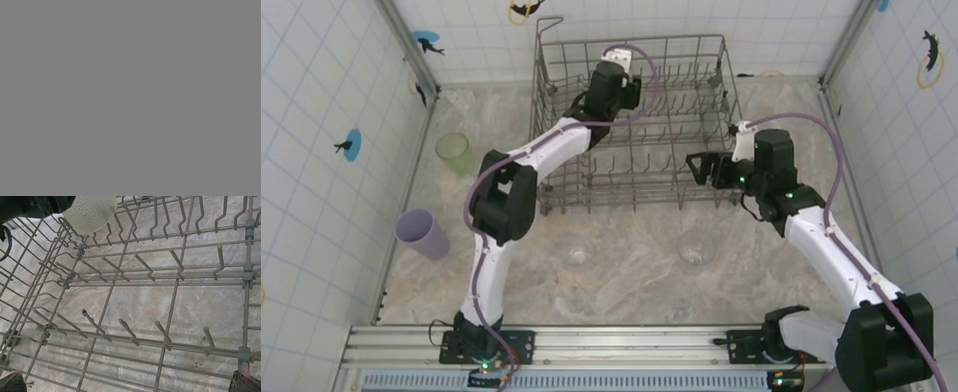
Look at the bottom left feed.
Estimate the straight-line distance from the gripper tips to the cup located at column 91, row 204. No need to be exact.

26 cm

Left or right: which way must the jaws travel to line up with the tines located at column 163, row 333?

right

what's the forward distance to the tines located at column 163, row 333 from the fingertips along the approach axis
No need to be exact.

17 cm

